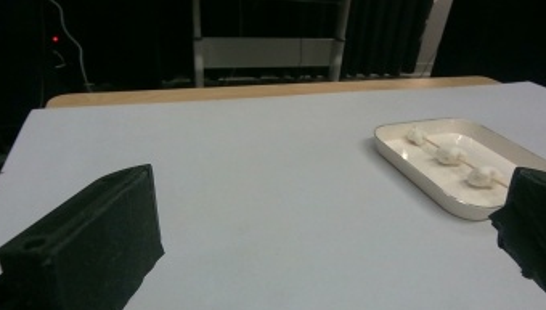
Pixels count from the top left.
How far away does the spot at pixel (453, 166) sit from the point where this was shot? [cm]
34.3 cm
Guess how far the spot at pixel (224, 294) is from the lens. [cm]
20.3 cm
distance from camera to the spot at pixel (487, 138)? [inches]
15.2 in
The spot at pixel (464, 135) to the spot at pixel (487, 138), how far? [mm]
26 mm
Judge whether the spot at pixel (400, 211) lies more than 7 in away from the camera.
yep
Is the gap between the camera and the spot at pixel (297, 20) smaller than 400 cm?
yep
